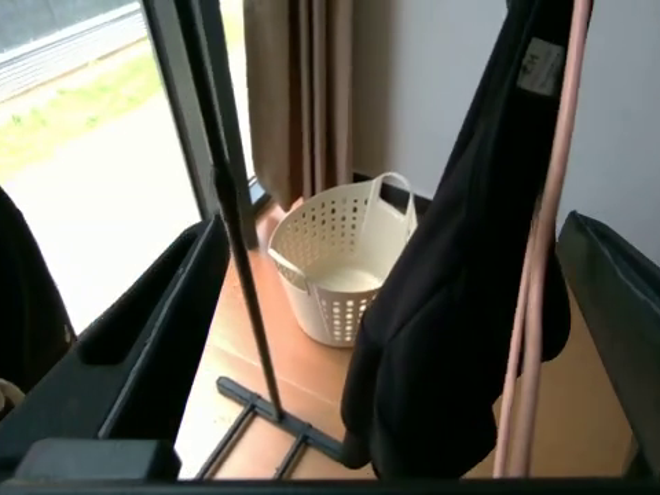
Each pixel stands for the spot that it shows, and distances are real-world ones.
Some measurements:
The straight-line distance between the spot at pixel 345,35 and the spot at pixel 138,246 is 2.9 ft.
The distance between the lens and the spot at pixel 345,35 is 4.1 ft.
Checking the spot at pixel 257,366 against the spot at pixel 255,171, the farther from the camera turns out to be the spot at pixel 255,171.
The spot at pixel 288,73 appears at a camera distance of 4.0 ft.
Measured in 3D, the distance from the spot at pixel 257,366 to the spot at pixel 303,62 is 2.8 ft.
